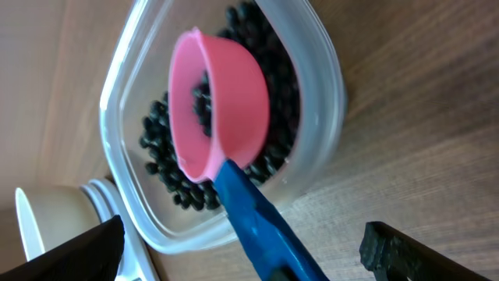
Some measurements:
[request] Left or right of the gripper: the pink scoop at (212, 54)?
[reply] left
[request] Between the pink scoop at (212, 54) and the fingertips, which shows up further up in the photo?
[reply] the pink scoop at (212, 54)
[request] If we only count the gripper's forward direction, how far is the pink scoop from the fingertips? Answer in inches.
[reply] 1.6
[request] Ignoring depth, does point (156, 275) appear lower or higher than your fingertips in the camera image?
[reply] lower
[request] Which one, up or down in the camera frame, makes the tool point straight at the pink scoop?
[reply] up
